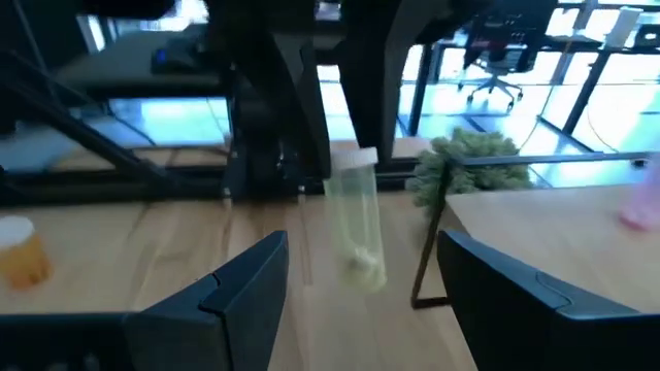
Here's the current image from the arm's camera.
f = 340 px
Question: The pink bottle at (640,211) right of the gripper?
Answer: Yes

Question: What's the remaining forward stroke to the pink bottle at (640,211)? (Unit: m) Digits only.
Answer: 0.138

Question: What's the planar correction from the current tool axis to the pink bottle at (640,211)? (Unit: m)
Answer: right 0.224, down 0.053

